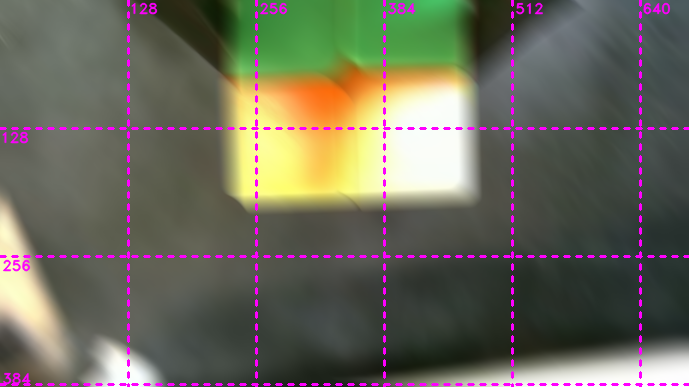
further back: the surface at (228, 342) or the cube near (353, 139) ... the surface at (228, 342)
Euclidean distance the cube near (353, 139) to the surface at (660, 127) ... 23.5 cm
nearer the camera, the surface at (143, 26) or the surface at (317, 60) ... the surface at (317, 60)
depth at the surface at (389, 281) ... 25.9 cm
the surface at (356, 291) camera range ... 26.4 cm
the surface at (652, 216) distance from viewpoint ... 22.8 cm
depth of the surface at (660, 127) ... 21.5 cm
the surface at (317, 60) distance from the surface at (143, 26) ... 21.5 cm
